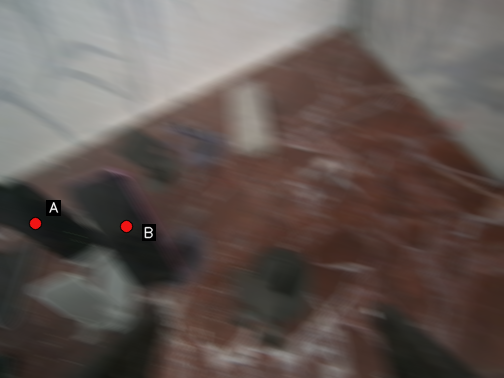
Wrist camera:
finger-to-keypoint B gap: 21.6 cm.
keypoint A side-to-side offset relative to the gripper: 35.2 cm left.
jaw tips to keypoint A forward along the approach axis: 19.9 cm.
